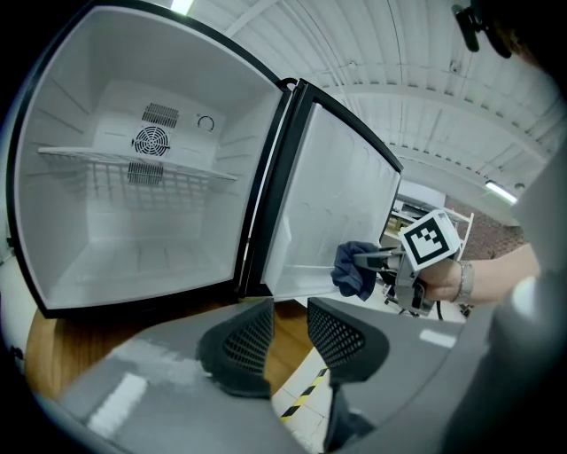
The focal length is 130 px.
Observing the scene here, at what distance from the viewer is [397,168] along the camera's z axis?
12.95 inches

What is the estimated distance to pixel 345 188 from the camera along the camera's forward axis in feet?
0.950

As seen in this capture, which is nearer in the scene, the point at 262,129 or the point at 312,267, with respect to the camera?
the point at 262,129

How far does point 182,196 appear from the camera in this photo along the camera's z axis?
12.27 inches

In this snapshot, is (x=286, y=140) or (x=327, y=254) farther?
(x=327, y=254)

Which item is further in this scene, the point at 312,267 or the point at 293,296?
the point at 312,267

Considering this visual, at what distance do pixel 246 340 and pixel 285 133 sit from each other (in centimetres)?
27.1

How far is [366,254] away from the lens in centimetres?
24.5

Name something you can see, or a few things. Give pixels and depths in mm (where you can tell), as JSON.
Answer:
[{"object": "cloth", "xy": [354, 270], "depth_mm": 270}, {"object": "wire shelf", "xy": [106, 157]}]

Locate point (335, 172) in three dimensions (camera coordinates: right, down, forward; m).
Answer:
(0.101, -0.126, 0.266)

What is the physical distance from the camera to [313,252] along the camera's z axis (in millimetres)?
310

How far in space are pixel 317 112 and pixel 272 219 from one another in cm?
22.2

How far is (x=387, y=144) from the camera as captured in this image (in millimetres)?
2205

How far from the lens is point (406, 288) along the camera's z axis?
0.175 m

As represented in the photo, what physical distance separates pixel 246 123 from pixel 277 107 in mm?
79

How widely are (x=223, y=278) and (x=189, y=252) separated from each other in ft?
0.429

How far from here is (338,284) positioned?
0.280 m

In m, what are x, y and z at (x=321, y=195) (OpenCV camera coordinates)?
(0.069, -0.075, 0.271)
